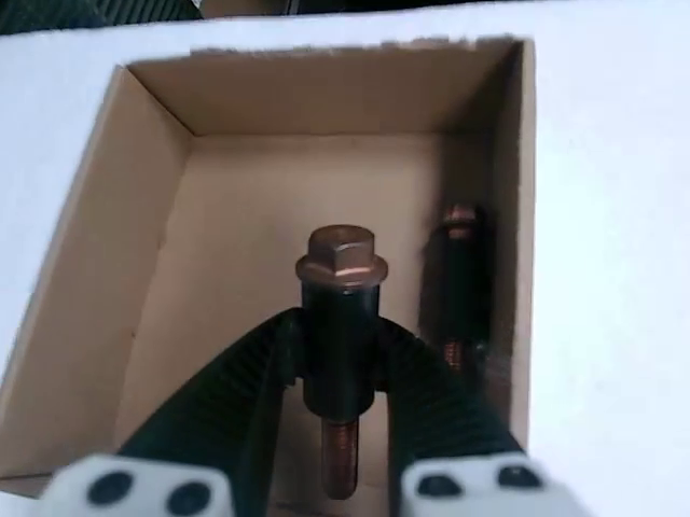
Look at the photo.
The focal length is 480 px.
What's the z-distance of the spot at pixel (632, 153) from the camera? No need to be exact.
19 centimetres
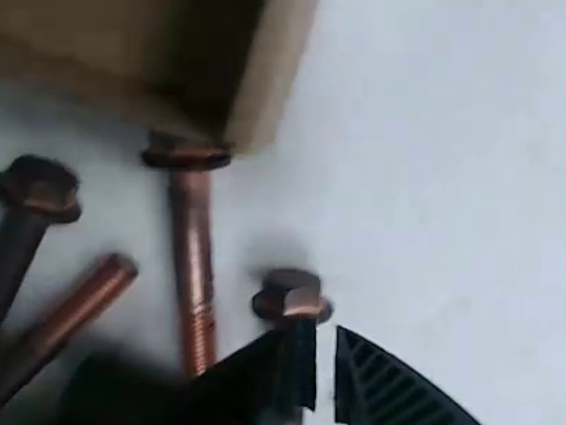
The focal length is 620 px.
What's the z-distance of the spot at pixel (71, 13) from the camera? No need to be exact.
16 centimetres
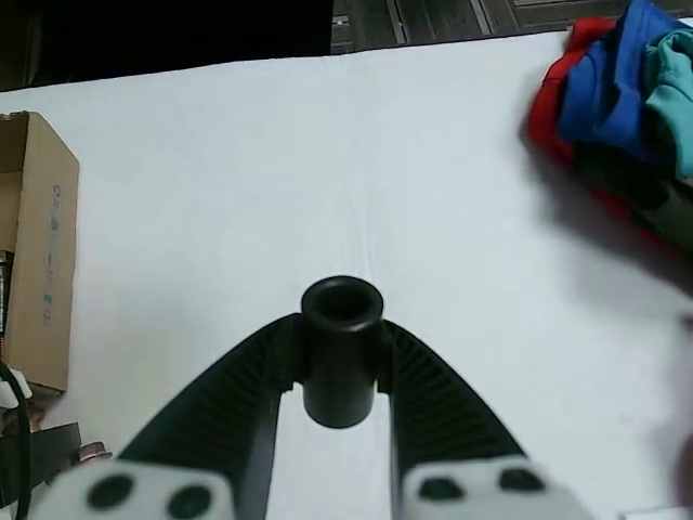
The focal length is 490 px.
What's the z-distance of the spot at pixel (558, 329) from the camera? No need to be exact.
29 centimetres
